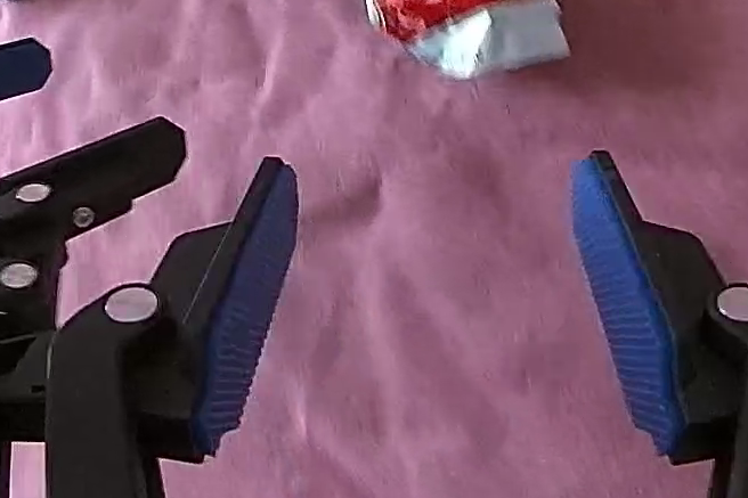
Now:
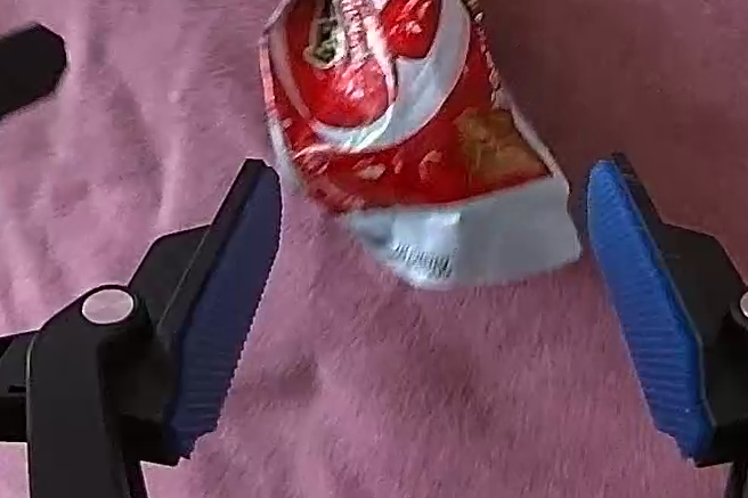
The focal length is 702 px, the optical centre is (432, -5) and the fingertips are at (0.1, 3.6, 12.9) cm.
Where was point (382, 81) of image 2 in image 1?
out of view
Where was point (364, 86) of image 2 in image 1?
out of view
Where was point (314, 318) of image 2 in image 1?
[382, 142]
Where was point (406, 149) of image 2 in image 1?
out of view
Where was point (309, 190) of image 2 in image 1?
[388, 28]
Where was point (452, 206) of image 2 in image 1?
[485, 9]
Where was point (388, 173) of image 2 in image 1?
out of view
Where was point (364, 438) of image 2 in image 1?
[413, 238]
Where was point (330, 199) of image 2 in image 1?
[402, 30]
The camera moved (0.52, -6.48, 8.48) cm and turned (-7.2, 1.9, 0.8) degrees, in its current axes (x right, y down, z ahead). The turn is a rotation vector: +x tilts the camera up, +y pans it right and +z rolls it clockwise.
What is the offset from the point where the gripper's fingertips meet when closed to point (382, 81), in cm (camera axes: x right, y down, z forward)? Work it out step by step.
Same point in image 1: out of view, so can't triangulate
Depth by eye ≈ 14.6 cm
Right of the camera = (x - centre x) * depth / focal length = (382 - 432) * 14.6 / 702 = -1.0 cm
Down from the camera = (y - centre y) * depth / focal length = (81 - (-5)) * 14.6 / 702 = 1.8 cm
From the fingertips = (right, down, depth) - fingertips = (-1.0, 1.8, 14.6) - (0.1, 3.6, 12.9) = (-1.1, -1.8, 1.7) cm
Between the fingers? no
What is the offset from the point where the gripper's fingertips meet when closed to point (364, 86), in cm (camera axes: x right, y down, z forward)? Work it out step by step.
Same point in image 1: out of view, so can't triangulate
Depth by eye ≈ 14.8 cm
Right of the camera = (x - centre x) * depth / focal length = (364 - 432) * 14.8 / 702 = -1.4 cm
Down from the camera = (y - centre y) * depth / focal length = (86 - (-5)) * 14.8 / 702 = 1.9 cm
From the fingertips = (right, down, depth) - fingertips = (-1.4, 1.9, 14.8) - (0.1, 3.6, 12.9) = (-1.5, -1.7, 1.9) cm
Between the fingers? no
